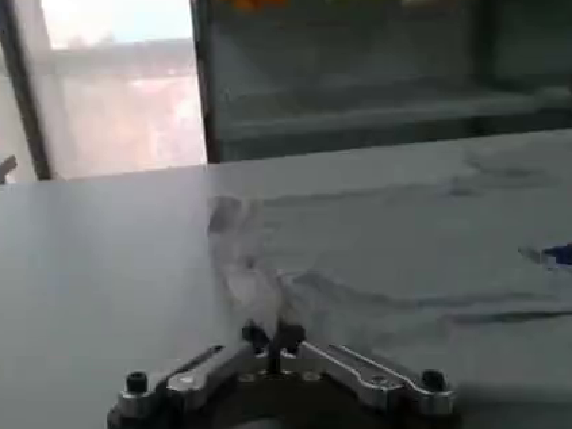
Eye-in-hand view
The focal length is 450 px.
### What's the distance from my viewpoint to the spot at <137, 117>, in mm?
The spot at <137, 117> sits about 1715 mm away.

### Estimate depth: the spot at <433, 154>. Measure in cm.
That's 64.9 cm.

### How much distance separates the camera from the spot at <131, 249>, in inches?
The spot at <131, 249> sits about 16.5 in away.

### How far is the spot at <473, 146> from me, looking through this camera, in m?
Estimated at 0.668 m.

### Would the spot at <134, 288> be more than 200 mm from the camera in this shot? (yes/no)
Yes

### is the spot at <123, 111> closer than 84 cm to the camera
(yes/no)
No

